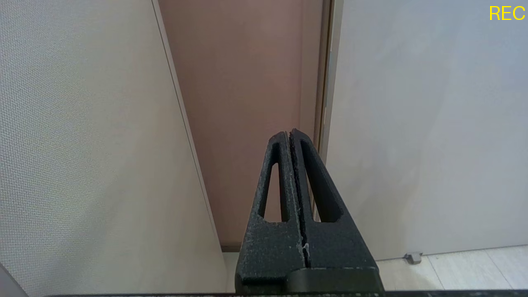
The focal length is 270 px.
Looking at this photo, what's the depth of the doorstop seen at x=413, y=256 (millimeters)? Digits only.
846

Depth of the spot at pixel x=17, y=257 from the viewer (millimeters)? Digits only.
188

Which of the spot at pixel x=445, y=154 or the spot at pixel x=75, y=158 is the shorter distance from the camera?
spot at pixel x=75, y=158

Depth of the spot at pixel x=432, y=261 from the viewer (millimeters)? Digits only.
848

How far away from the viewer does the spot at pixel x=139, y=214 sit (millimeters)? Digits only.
351

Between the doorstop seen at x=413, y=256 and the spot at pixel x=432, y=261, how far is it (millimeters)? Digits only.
68

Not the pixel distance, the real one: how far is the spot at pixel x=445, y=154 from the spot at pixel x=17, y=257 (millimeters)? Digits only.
734

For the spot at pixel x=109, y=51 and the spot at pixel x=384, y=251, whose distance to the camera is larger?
spot at pixel x=384, y=251

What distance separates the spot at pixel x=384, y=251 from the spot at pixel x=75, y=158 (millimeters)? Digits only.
884

